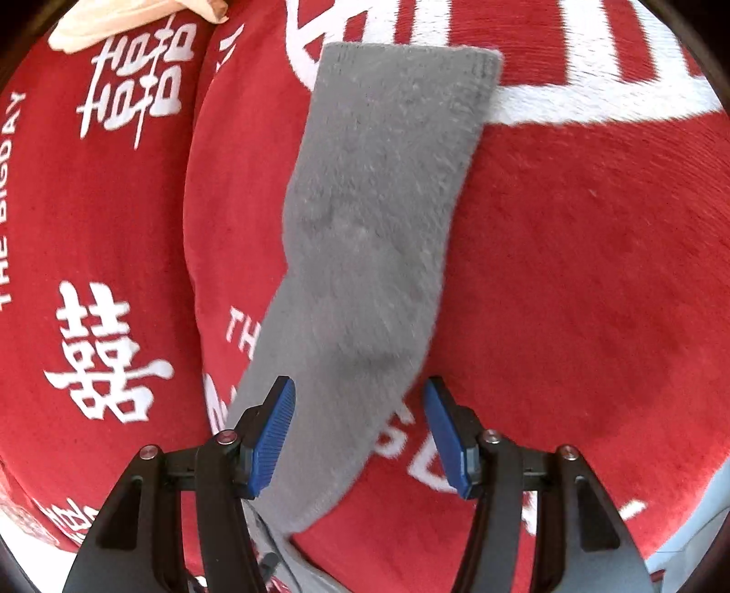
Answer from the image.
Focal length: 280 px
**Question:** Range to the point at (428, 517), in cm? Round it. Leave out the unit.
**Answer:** 13

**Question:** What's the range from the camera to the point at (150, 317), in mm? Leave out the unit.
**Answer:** 271

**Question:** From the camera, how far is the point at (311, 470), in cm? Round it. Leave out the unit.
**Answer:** 18

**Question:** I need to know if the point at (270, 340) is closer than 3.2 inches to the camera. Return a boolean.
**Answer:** false

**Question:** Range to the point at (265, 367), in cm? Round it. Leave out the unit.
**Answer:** 20

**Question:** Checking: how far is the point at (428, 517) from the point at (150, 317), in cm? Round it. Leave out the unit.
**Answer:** 34

